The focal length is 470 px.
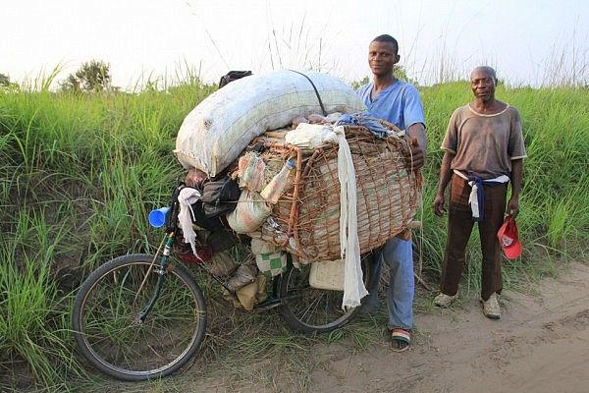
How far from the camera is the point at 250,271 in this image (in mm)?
2930

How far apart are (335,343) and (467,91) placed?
4.35 m

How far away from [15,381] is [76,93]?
2.81 meters

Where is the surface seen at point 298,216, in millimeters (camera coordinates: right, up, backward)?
(22, -99, -2328)

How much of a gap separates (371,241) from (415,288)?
1596 millimetres

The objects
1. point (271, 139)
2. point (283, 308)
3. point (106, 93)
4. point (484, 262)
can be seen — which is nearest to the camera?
point (271, 139)

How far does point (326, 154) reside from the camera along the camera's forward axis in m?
2.33

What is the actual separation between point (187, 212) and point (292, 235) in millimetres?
608

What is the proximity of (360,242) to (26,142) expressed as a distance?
2395 mm

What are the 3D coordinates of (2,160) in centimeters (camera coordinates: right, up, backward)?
(-200, 24, -322)

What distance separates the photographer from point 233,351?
3.00m

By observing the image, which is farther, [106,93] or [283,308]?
[106,93]

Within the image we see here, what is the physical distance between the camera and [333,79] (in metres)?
2.77

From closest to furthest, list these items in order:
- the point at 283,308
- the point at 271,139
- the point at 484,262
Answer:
1. the point at 271,139
2. the point at 283,308
3. the point at 484,262

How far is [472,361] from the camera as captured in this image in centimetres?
307

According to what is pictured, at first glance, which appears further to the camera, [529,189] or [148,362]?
[529,189]

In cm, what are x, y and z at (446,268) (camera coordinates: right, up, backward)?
(121, -58, -376)

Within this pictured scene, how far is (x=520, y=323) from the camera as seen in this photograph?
355cm

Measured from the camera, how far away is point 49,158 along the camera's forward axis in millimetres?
3371

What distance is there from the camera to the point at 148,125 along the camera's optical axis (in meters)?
3.79

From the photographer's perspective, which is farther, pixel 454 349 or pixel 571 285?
pixel 571 285

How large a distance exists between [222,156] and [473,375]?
2.04m

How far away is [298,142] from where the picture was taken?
226 centimetres
